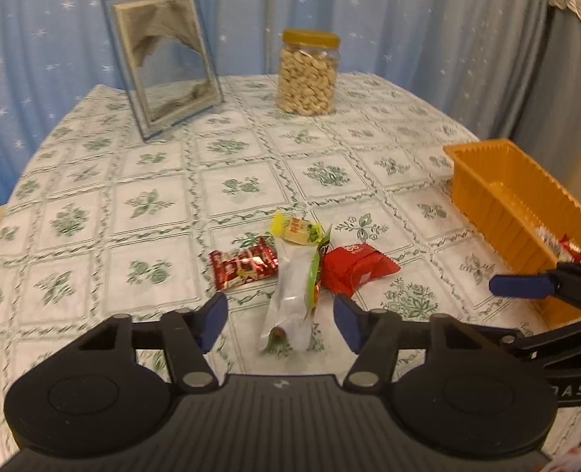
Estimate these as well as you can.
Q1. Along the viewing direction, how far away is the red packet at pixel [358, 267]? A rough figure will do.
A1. 20 cm or so.

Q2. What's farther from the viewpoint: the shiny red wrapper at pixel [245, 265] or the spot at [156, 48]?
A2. The spot at [156, 48] is deeper.

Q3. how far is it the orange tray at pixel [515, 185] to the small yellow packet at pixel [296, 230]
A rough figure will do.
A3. About 38 cm.

